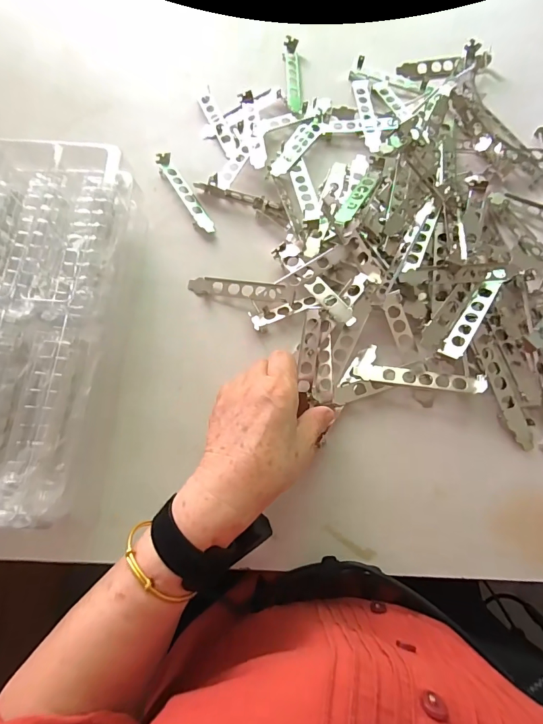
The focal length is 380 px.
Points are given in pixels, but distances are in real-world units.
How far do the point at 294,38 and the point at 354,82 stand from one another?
0.110m

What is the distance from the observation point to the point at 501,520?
34.5 cm

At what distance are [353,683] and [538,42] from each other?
73.3cm

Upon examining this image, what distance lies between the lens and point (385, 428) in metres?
0.376

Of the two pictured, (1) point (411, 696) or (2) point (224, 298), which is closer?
(1) point (411, 696)

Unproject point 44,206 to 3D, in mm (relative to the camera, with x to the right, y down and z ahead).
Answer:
(-221, -151, 373)

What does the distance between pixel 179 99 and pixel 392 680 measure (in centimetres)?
61.6

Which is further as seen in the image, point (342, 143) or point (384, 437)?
point (342, 143)

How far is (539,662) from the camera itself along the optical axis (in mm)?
335

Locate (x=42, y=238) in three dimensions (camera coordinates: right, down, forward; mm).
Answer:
(-218, -117, 365)

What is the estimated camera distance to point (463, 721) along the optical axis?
7.40 inches

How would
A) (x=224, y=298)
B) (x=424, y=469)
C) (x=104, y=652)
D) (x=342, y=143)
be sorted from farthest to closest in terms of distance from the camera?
1. (x=342, y=143)
2. (x=224, y=298)
3. (x=424, y=469)
4. (x=104, y=652)

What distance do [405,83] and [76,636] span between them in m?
0.664

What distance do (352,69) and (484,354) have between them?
1.333 feet

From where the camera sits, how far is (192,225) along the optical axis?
1.463 ft

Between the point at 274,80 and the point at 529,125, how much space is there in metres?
0.321

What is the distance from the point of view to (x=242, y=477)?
265 mm

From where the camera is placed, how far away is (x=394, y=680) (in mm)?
202

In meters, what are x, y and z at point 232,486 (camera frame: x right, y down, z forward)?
(-0.027, 0.085, 0.263)

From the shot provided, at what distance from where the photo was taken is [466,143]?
1.536 feet

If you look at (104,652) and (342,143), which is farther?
(342,143)

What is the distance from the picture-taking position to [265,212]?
0.448m

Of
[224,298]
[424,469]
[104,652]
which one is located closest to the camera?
[104,652]
